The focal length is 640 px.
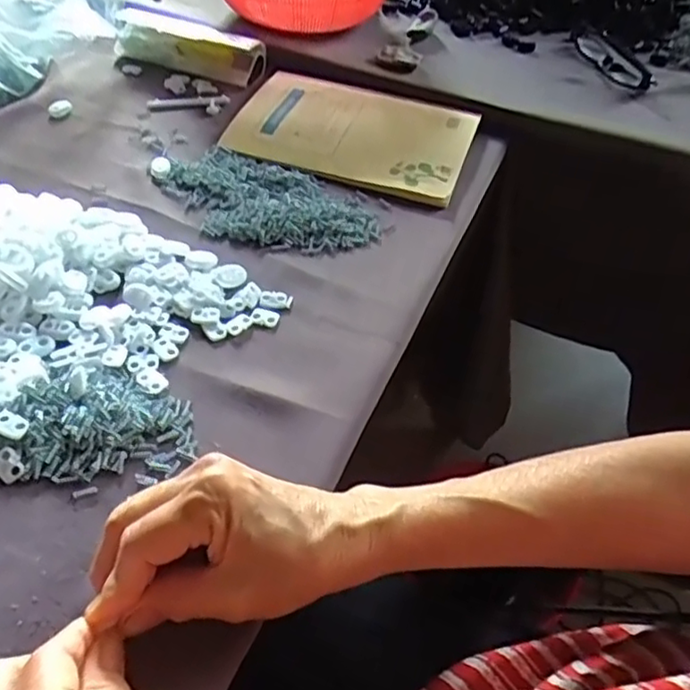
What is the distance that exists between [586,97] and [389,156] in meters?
0.256

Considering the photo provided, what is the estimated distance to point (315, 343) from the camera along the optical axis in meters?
0.424

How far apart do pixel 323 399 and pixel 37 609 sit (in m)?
0.180

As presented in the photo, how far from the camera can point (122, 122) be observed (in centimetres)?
59.3

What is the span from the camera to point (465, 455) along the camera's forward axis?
3.315 ft

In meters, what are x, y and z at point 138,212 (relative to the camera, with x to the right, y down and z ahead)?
(-0.158, -0.102, 0.496)

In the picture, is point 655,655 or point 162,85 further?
point 162,85

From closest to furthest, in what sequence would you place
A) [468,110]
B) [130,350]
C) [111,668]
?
[111,668]
[130,350]
[468,110]

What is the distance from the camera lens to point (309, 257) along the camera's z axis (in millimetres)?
477

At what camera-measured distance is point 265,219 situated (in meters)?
0.491

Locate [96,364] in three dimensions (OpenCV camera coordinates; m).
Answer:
(-0.149, 0.011, 0.385)

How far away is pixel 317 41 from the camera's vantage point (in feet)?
2.265

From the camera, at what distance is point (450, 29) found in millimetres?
744

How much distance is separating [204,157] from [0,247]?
196 mm

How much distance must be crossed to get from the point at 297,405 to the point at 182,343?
87mm

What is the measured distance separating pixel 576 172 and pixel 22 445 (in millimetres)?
542

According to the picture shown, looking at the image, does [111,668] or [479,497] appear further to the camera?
[479,497]

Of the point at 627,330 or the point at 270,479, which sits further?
the point at 627,330

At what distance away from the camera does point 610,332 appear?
777mm

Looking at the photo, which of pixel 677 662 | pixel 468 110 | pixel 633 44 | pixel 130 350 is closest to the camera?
pixel 677 662

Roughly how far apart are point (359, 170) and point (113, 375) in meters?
0.282

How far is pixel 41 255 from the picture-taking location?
0.427 meters

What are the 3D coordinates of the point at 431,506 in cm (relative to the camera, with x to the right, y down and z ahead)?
(4.0, 7.5, 29.9)
